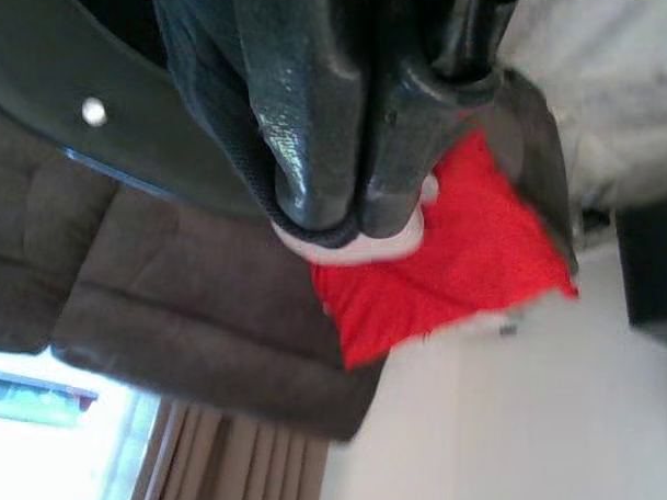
How far does the camera sit from pixel (105, 195)? 950 millimetres
How far off is pixel (634, 56) from whoever took this picture? 929 millimetres
Find the real distance, not the image one, between pixel (148, 425) and pixel (482, 284). 997 millimetres
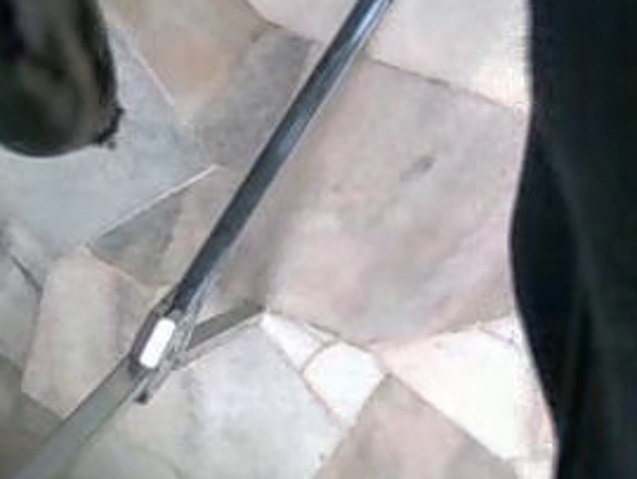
How far does the camera sit from pixel (352, 133)? 827 millimetres
How far off is pixel (208, 46) from whoever took this picture? 827 millimetres
Find the real distance, not the image one, between pixel (140, 102) and pixel (255, 392). 336 millimetres
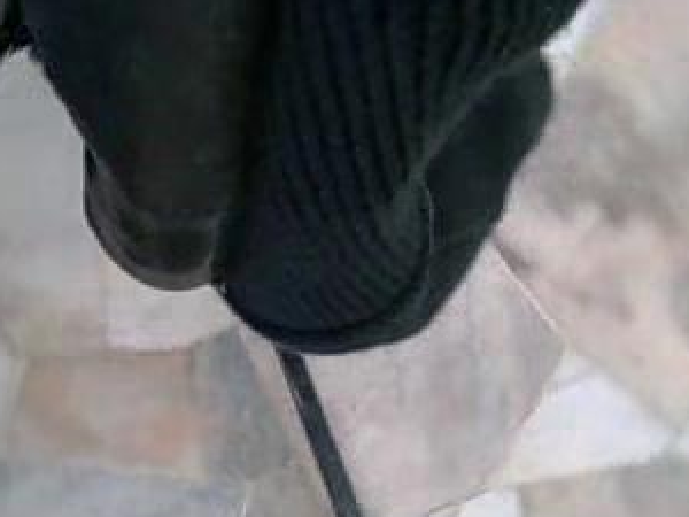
How far does the camera sit from pixel (253, 490)? 854 millimetres
How far off is pixel (354, 242) from whoever took this picture? 70 millimetres
Find the real distance, not the image one, between pixel (478, 355) and pixel (253, 490). 245 millimetres
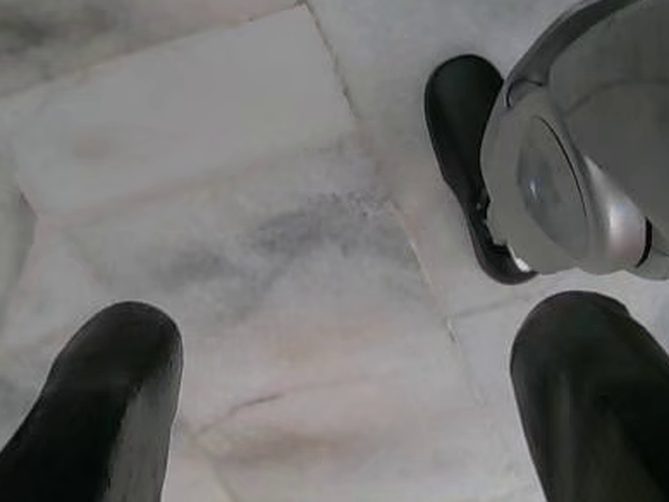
How far does the camera sit from pixel (253, 12)? 566 millimetres
How far off is the marble floor at (262, 244) from whoever took this picture? 619 millimetres
Find the real distance, not the image one, between pixel (253, 12) and the marble floor at (262, 244). 194 millimetres
